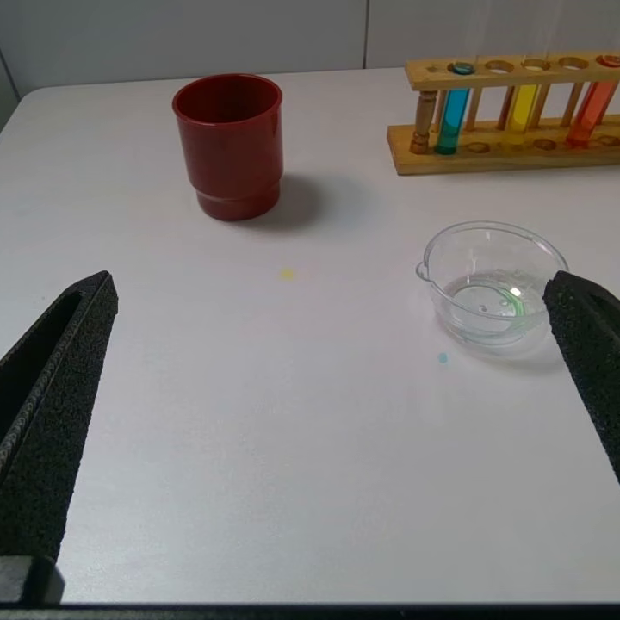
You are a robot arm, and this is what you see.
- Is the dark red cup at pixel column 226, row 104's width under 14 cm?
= yes
